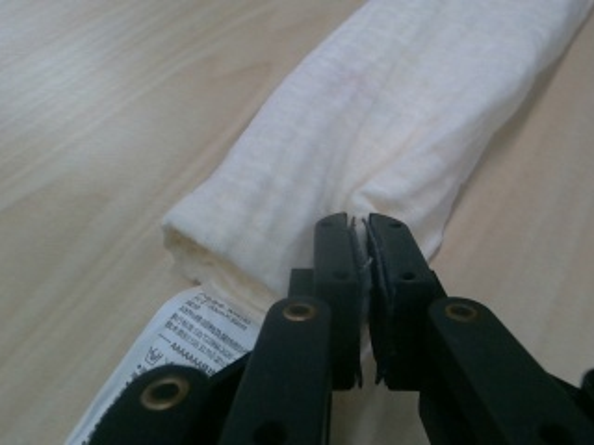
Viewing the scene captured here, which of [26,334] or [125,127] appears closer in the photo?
[26,334]

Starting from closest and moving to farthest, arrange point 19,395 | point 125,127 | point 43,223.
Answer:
1. point 19,395
2. point 43,223
3. point 125,127

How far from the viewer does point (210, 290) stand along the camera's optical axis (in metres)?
0.096

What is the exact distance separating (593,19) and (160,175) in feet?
0.708

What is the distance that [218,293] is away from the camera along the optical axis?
0.096 m

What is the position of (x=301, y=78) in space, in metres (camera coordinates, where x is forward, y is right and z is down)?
(0.154, 0.002, -0.055)

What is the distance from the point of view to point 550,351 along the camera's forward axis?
4.19 inches

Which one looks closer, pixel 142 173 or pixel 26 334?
pixel 26 334

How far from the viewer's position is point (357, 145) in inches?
5.18

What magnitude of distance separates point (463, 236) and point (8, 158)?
0.490 ft

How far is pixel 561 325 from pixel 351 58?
0.123m

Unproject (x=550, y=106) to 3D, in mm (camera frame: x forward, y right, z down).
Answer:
(156, 102, -47)

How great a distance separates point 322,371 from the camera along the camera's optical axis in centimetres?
5.7

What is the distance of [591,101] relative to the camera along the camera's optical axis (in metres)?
0.157

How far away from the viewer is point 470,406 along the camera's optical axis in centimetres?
5.3

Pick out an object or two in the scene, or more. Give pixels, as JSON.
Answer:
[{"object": "printed care label", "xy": [193, 336]}]

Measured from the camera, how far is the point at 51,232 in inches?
4.90

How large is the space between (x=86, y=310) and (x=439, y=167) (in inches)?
4.32
